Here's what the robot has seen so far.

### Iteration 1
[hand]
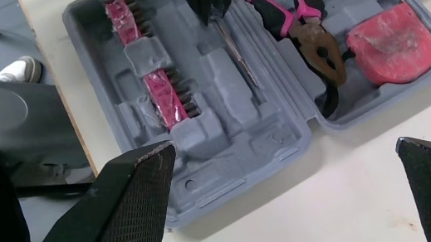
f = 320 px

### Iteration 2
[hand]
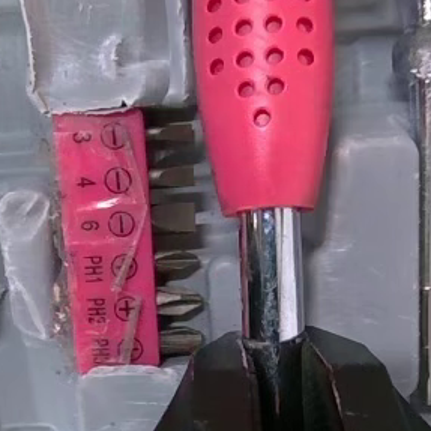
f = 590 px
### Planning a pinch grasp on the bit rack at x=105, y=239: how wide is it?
Approx. 0.015 meters.

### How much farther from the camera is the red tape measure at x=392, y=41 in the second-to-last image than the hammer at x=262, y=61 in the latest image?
0.149 meters.

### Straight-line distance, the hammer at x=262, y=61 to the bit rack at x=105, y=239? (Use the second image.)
Approx. 0.040 meters.

